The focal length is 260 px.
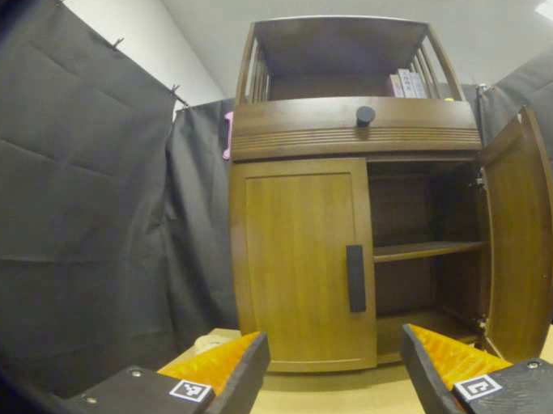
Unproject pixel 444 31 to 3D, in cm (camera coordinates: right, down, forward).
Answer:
(161.3, -209.1, 165.6)

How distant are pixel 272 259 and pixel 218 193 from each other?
1.050 metres

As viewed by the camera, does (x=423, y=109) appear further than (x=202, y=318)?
No

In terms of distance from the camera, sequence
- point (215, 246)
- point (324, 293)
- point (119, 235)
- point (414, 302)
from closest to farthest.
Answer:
point (324, 293) < point (414, 302) < point (119, 235) < point (215, 246)

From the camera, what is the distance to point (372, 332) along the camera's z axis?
1.682 ft

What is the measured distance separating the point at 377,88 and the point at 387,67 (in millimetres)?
130

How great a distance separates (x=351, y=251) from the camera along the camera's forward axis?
51.9 centimetres

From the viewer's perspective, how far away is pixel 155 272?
1.265 meters

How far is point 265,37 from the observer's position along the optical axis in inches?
33.08

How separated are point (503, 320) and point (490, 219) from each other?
0.274 meters

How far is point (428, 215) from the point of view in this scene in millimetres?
898

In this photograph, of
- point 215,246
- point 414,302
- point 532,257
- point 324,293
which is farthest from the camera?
point 215,246

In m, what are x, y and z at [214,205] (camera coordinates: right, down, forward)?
(-0.371, -0.006, 1.504)

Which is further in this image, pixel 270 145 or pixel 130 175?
pixel 130 175

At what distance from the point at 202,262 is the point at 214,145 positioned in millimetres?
822

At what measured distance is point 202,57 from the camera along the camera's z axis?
2.591 meters

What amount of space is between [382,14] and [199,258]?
2.889 meters

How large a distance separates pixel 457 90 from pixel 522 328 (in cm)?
73.5

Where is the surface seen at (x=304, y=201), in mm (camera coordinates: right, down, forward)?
(60, -13, 561)

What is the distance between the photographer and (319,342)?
20.79 inches

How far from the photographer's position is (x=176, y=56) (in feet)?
6.680

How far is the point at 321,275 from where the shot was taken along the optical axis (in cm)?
53.9

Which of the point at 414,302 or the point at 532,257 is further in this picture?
the point at 414,302
